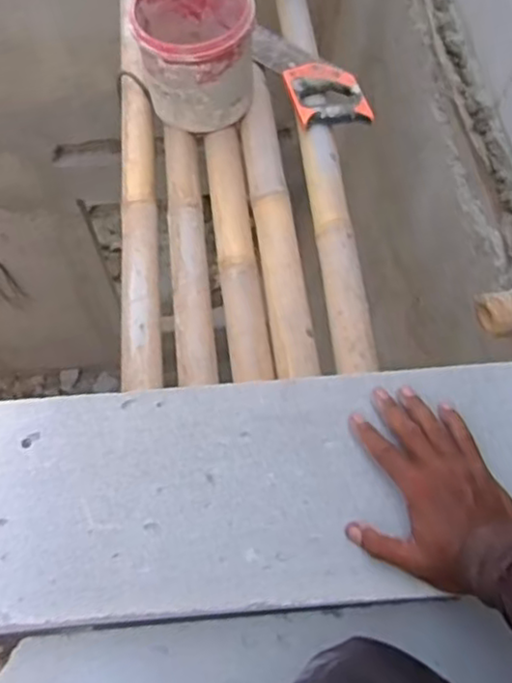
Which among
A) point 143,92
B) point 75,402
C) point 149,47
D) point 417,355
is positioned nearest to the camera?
point 75,402

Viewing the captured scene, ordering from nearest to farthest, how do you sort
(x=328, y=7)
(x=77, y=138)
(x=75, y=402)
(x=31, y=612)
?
(x=31, y=612), (x=75, y=402), (x=328, y=7), (x=77, y=138)

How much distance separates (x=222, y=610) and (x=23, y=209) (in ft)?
7.96

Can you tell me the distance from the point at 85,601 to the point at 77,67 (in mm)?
1921

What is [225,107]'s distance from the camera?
3.334 feet

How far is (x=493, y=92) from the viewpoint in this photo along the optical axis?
1.08 metres

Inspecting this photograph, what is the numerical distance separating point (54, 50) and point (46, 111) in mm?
256

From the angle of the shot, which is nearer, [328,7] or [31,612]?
[31,612]

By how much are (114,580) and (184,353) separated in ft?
1.22

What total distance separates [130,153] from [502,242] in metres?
0.61

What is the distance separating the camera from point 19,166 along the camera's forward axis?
2408 millimetres

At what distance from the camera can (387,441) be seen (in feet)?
2.06

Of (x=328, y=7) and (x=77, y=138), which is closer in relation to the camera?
(x=328, y=7)

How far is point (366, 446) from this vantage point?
629 mm

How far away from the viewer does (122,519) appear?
616 mm

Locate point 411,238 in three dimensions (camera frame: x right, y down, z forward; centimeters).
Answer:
(34.2, -23.5, 146.7)

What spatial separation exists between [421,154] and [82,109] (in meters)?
1.41

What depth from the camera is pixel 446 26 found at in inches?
45.66

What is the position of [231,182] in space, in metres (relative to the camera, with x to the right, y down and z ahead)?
(-0.041, -0.260, 1.035)

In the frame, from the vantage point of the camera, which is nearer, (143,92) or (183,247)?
(183,247)

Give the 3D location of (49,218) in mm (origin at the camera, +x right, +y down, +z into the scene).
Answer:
(-909, -543, 2776)

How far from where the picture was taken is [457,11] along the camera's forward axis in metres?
1.14

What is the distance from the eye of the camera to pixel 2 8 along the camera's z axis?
1.84 meters
